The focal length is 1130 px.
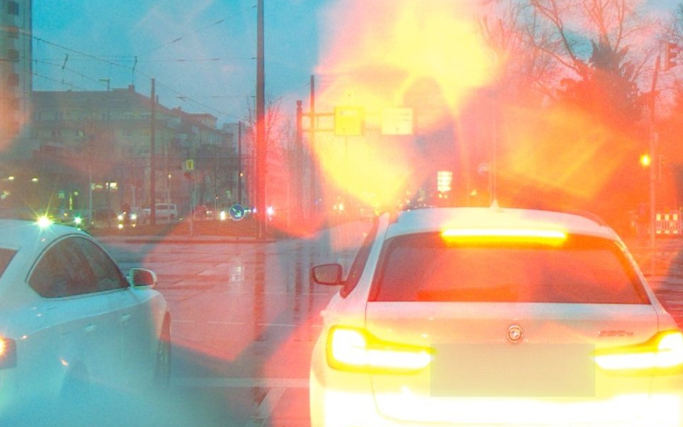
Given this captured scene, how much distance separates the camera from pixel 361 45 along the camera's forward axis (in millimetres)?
68879

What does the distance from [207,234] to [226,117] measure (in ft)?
30.4

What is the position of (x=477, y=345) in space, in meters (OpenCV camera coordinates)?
(0.59, 0.54, 4.86)

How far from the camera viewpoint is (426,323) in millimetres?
4843

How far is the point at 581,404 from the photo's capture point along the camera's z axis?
4785 mm

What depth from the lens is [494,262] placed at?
4.88m

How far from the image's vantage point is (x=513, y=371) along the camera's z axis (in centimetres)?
479

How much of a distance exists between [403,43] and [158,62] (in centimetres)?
2348

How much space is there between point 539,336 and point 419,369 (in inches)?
20.9

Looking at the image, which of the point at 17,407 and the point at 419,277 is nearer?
the point at 419,277

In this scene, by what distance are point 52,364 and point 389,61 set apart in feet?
210

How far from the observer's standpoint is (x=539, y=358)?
190 inches

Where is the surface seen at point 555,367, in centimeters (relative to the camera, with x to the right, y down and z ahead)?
(92, 63, 481)

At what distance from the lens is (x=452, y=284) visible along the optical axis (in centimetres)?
487

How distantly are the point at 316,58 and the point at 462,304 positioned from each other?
64845 mm

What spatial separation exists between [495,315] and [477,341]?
0.13 metres

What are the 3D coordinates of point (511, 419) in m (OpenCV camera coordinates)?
(0.73, 0.84, 4.79)

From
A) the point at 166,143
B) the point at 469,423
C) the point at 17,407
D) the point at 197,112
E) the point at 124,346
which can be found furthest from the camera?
the point at 166,143

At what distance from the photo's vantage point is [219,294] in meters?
45.0

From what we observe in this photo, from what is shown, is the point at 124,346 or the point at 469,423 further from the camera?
the point at 124,346

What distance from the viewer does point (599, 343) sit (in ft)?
15.8

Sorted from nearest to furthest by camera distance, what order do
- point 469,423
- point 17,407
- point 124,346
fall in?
point 469,423 → point 17,407 → point 124,346

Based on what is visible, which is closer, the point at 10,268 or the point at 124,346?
the point at 10,268
